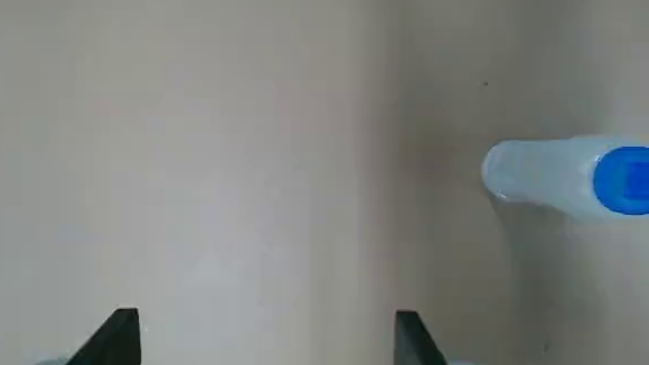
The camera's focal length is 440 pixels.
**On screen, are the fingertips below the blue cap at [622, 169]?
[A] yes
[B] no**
[A] yes

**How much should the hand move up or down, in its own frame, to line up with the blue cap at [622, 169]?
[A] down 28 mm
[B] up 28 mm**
[B] up 28 mm

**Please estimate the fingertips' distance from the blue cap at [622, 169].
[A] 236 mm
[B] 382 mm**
[B] 382 mm

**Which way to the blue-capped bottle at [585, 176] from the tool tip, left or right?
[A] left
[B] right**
[B] right

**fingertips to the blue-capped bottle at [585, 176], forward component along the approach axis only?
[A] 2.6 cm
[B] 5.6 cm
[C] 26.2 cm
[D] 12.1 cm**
[C] 26.2 cm

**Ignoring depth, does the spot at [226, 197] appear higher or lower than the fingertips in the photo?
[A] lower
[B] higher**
[B] higher

